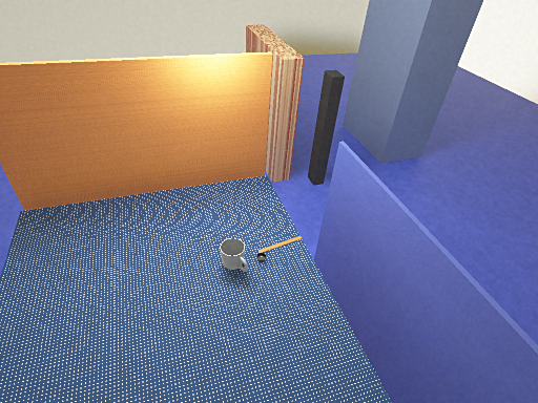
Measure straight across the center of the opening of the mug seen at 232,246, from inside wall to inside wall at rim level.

approximately 3 inches

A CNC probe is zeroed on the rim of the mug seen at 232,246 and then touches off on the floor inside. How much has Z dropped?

approximately 3 inches

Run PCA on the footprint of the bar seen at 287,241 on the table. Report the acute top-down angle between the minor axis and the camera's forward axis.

approximately 28°

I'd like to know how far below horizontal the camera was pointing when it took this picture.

approximately 40°

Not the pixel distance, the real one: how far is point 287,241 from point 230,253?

approximately 8 inches

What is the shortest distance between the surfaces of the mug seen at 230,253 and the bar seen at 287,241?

approximately 3 inches

